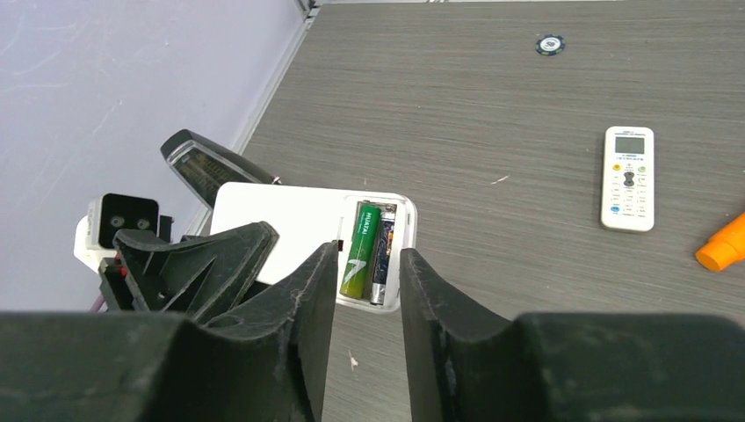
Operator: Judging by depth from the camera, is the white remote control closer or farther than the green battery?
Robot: Farther.
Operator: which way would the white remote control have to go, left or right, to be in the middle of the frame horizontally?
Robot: Left.
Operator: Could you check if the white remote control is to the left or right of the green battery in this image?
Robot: Right.
